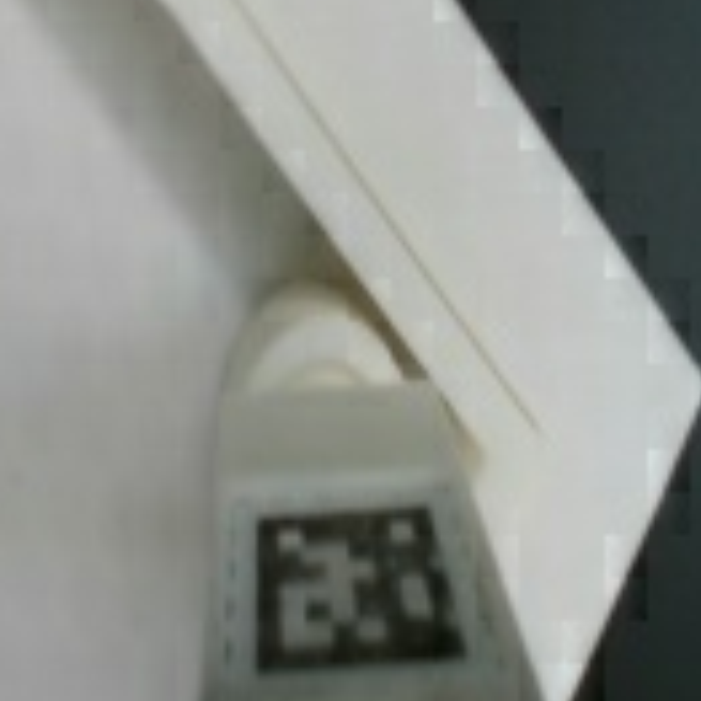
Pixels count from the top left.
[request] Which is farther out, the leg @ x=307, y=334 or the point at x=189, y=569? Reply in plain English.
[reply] Of the leg @ x=307, y=334 and the point at x=189, y=569, the more remote from the camera is the point at x=189, y=569.
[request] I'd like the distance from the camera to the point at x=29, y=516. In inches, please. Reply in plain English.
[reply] The z-distance from the camera to the point at x=29, y=516 is 6 inches.
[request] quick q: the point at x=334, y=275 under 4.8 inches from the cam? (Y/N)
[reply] N
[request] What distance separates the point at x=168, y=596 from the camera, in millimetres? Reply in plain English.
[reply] The range from the camera to the point at x=168, y=596 is 155 millimetres.
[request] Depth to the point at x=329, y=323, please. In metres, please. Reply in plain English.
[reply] The distance from the camera to the point at x=329, y=323 is 0.13 metres.
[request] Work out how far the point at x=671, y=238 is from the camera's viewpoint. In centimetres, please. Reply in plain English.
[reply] The point at x=671, y=238 has a depth from the camera of 17 centimetres.
